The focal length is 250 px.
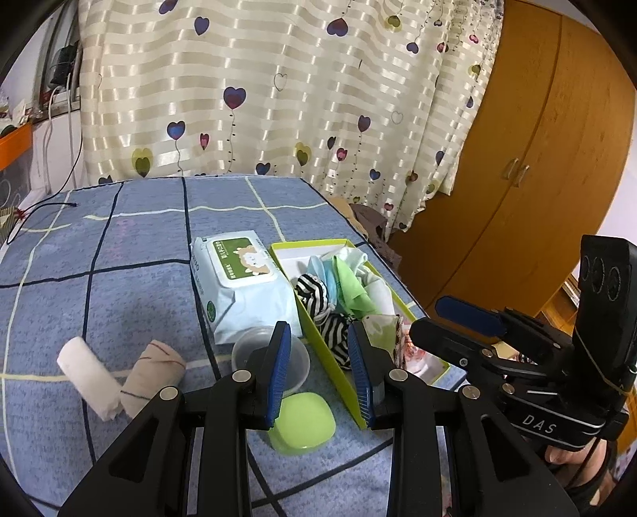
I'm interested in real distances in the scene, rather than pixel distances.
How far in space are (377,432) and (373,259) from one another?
31.1cm

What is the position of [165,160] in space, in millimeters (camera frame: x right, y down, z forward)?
(-364, -256, 465)

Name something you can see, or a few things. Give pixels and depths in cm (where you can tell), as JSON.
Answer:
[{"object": "green lidded tub", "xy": [303, 428], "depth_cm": 16.0}, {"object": "wipes pack", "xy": [239, 286], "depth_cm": 23.2}, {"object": "white roll", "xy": [90, 378]}, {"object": "wardrobe", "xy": [538, 159]}, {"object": "beige roll", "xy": [153, 376], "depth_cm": 15.9}, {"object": "clear tub", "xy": [298, 362]}]

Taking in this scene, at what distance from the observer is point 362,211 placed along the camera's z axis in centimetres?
100.2

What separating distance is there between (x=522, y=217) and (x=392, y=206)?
56.8 centimetres

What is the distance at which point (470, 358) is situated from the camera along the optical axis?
0.101 m

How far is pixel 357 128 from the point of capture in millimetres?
758

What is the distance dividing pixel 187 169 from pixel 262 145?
0.217 meters

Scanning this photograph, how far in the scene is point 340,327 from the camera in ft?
0.947

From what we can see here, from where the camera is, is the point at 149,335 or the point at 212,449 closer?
the point at 212,449

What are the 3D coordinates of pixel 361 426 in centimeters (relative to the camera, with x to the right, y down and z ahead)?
(4.8, 17.0, 21.9)

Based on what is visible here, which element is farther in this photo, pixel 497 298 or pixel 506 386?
pixel 497 298

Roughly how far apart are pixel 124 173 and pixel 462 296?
127.9 centimetres

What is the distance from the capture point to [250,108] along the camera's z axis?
0.534 meters

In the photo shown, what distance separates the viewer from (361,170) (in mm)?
905

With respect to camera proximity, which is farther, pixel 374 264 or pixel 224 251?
pixel 374 264

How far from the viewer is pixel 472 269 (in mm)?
884

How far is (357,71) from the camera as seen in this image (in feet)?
1.766
